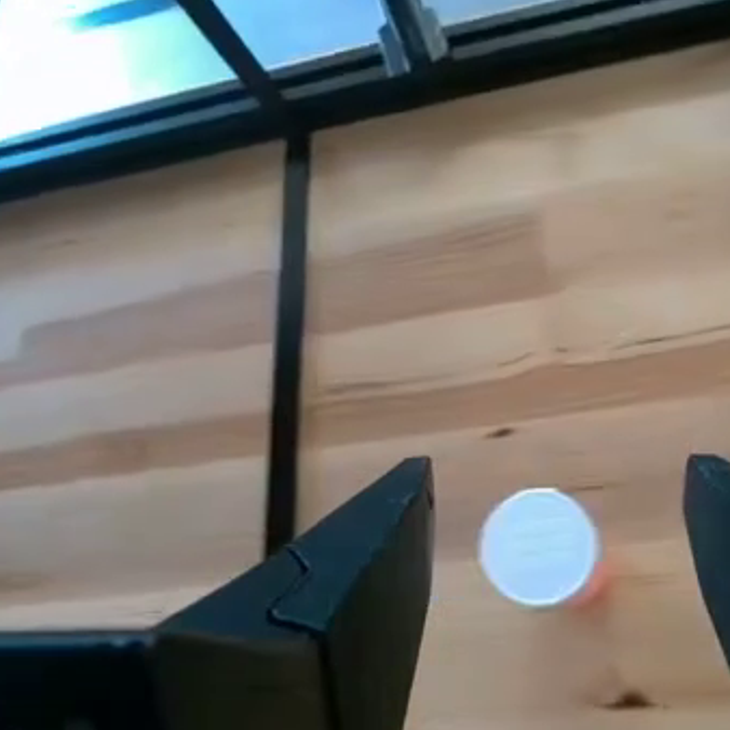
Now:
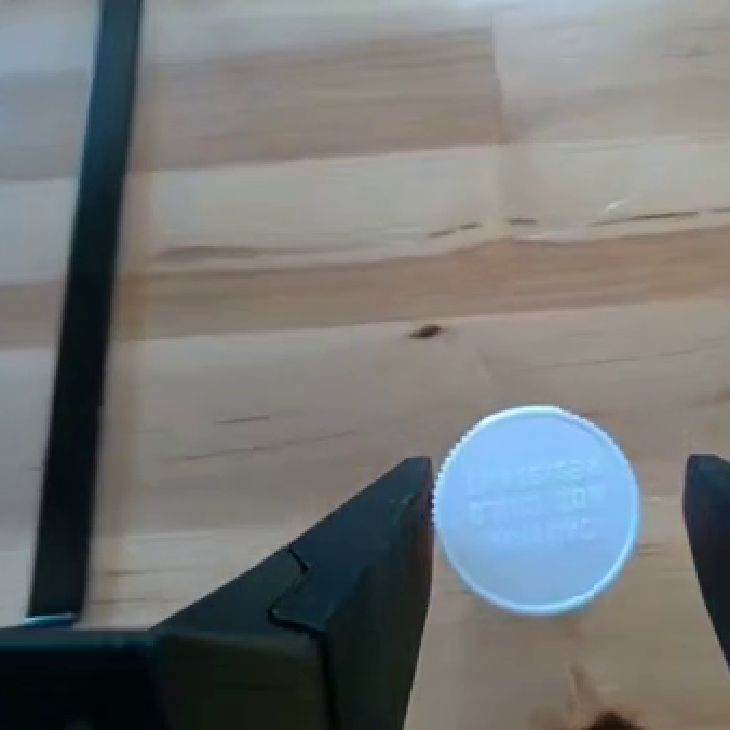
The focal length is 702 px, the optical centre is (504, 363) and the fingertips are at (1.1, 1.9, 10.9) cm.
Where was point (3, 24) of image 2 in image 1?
[223, 243]
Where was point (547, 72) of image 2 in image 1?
[576, 240]
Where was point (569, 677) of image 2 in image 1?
[601, 667]
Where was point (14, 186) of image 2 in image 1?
[234, 350]
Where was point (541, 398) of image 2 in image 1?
[581, 474]
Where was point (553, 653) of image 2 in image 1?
[588, 650]
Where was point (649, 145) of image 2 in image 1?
[649, 287]
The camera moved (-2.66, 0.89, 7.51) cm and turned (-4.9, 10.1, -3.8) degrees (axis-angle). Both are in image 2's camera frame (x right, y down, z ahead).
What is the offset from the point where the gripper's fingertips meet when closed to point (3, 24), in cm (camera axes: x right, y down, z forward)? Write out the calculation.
In image 1: (223, 243)
Lens distortion: small
With the camera's turn undone = (223, 243) rotated by (4.9, -10.1, 3.8) degrees = (71, 141)
Shift in y = 141 - 24 = 117 px
Pixels from centre = 141 - 363 = -222 px
Depth = (focal length * move down - pixels from centre * move ahead) / shift = (702 * 0.89 - (-222) * 7.51) / 117 = (624.78 - (-1667.22)) / 117 = 2292 / 117 = 19.6 cm
Right of the camera ≈ -14.2 cm
Down from the camera ≈ -9.7 cm
From the fingertips = (right, down, depth) - fingertips = (-14.2, -9.7, 19.6) - (1.1, 1.9, 10.9) = (-15.3, -11.6, 8.7) cm
Between the fingers? no
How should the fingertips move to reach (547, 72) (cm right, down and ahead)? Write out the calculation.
In image 1: (576, 240)
Lens distortion: small
With the camera's turn undone = (576, 240) rotated by (4.9, -10.1, 3.8) degrees = (462, 179)
Shift in y = 179 - 72 = 107 px
Pixels from centre = 179 - 363 = -184 px
Depth = (focal length * move down - pixels from centre * move ahead) / shift = (702 * 0.89 - (-184) * 7.51) / 107 = (624.78 - (-1381.84)) / 107 = 2006.62 / 107 = 18.8 cm
Right of the camera = (x - centre x) * depth / focal length = (547 - 504) * 18.8 / 702 = 1.2 cm
Down from the camera = (y - centre y) * depth / focal length = (72 - 363) * 18.8 / 702 = -7.8 cm
From the fingertips = (right, down, depth) - fingertips = (1.2, -7.8, 18.8) - (1.1, 1.9, 10.9) = (0.1, -9.7, 7.9) cm
Between the fingers? no
